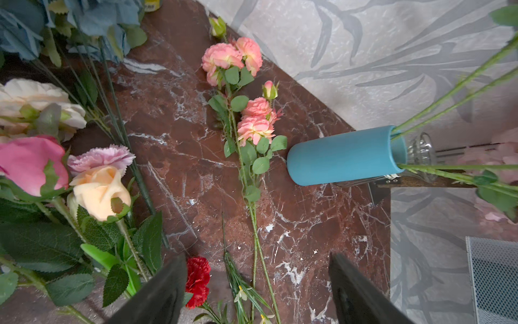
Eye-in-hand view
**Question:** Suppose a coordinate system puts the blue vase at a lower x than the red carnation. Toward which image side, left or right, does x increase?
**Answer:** left

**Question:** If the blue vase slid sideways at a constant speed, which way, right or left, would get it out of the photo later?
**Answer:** left

